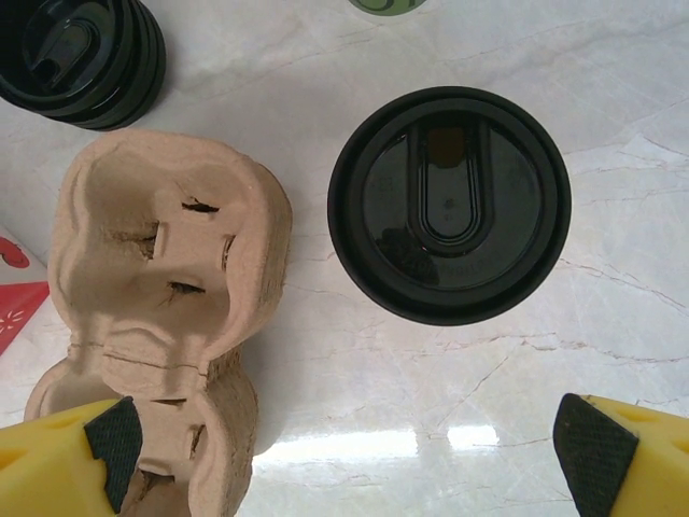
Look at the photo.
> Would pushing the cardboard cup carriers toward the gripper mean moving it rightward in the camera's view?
Yes.
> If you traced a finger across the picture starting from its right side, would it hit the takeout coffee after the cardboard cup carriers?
No.
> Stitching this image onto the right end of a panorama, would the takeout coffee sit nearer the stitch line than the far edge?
No.
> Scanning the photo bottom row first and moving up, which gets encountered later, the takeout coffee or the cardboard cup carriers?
The takeout coffee.
